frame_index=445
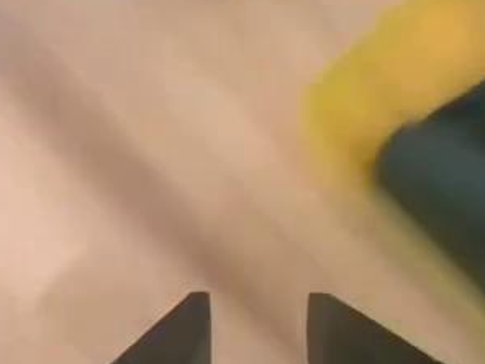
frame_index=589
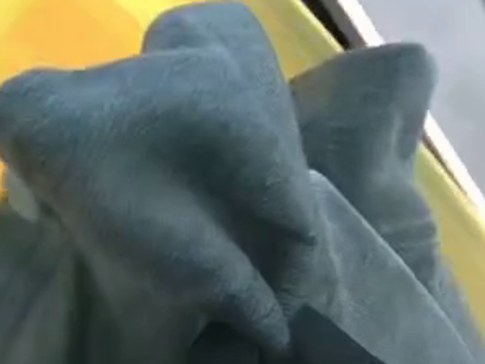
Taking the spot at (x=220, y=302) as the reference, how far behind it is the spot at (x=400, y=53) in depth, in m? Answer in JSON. {"answer_m": 0.048}
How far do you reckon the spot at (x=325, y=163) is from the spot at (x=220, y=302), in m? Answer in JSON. {"answer_m": 0.054}
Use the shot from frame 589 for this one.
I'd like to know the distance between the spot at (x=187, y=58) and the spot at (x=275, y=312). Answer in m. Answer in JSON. {"answer_m": 0.046}
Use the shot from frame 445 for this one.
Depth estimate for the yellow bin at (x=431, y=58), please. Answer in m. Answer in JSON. {"answer_m": 0.289}
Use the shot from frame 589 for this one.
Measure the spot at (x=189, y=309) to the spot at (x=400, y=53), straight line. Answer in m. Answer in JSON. {"answer_m": 0.083}
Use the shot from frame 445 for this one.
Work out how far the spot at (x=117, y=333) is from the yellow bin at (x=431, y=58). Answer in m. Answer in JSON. {"answer_m": 0.219}
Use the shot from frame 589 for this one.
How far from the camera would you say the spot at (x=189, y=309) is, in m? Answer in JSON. {"answer_m": 0.091}
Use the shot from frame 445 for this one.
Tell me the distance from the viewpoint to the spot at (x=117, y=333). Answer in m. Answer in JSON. {"answer_m": 0.270}
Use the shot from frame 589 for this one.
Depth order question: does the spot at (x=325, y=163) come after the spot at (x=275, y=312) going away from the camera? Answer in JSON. {"answer": true}
